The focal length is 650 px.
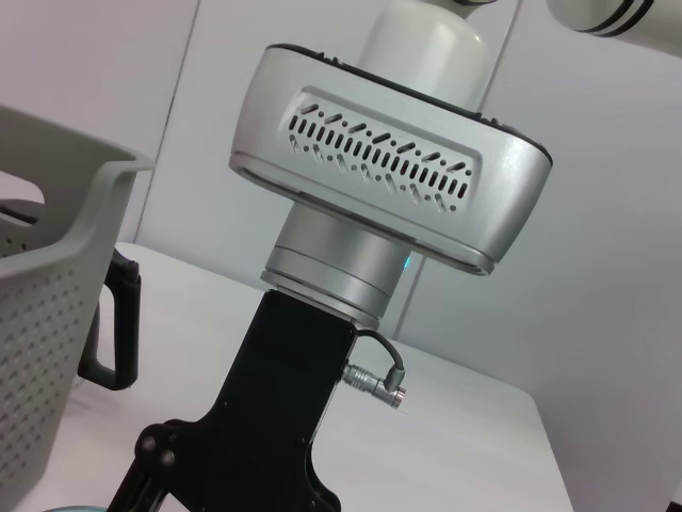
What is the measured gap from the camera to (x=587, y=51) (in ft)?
2.51

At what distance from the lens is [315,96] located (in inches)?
8.36

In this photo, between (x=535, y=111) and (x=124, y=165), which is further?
(x=535, y=111)

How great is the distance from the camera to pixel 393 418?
0.61 meters

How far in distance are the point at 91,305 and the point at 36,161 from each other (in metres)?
0.10

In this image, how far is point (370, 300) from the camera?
234mm

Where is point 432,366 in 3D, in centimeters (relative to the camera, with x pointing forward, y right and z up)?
(79.7, 12.0, -13.0)

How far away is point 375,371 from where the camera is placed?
0.71 meters

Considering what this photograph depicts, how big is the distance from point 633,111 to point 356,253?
0.66 meters

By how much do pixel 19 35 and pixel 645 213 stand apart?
814 millimetres

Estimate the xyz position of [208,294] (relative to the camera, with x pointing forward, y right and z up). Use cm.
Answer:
(77.3, -15.0, -4.1)

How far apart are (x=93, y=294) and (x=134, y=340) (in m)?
0.13

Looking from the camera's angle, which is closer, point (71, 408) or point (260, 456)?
point (260, 456)

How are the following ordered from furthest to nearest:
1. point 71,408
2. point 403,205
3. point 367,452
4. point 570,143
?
point 570,143 → point 367,452 → point 71,408 → point 403,205

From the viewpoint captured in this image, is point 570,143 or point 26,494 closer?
point 26,494

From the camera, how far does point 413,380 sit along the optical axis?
72.6cm

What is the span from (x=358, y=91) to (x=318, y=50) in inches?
25.53

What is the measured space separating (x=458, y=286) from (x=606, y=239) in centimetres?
18.4

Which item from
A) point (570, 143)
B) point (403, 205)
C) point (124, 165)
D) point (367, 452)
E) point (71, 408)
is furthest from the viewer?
point (570, 143)

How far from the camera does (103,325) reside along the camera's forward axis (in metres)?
0.59

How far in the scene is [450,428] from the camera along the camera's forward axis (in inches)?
24.70

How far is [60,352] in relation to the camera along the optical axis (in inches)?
12.42

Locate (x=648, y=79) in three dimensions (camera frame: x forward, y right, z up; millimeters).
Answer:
(757, 362, 209)
